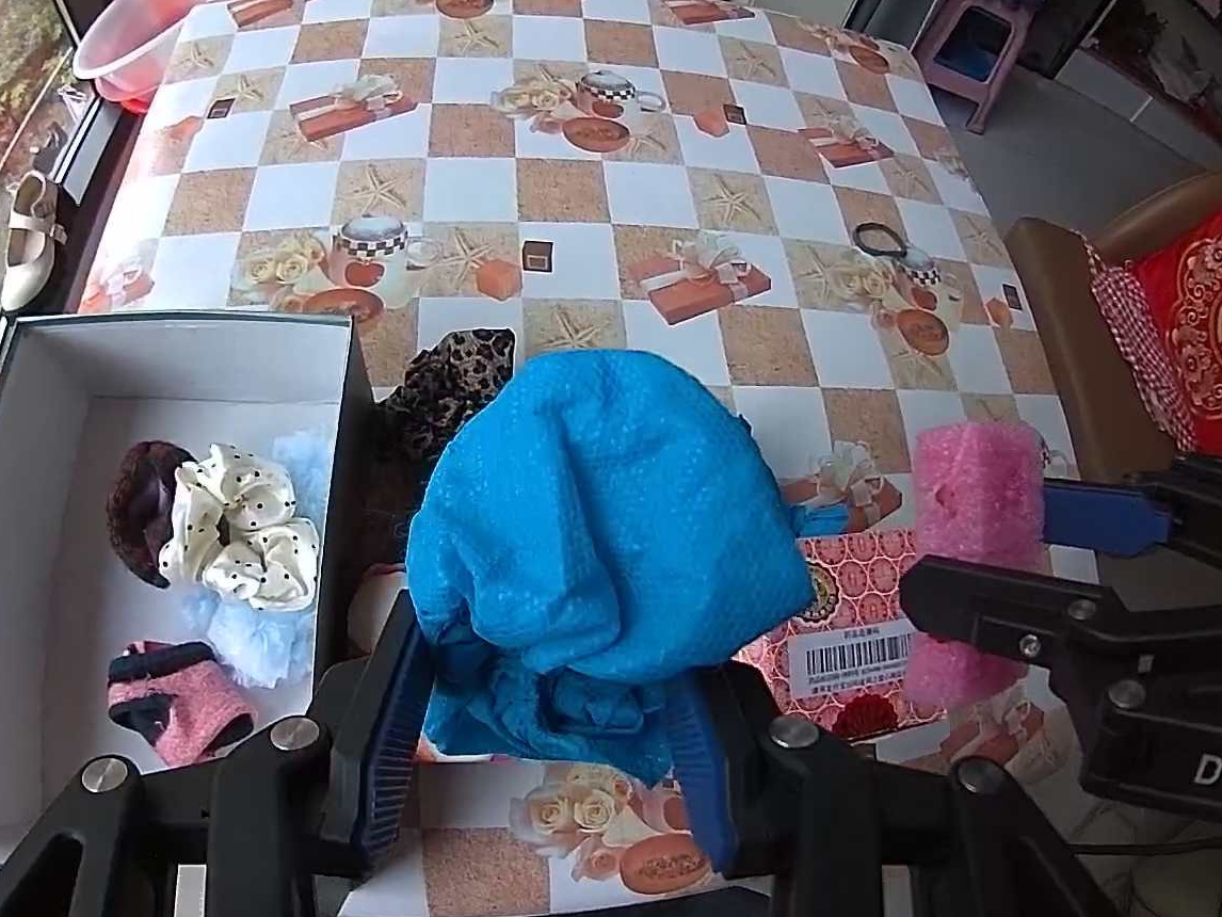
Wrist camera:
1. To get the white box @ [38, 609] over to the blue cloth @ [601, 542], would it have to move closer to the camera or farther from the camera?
closer
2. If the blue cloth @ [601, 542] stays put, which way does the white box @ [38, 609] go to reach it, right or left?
right
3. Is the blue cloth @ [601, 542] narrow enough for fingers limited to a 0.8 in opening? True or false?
false
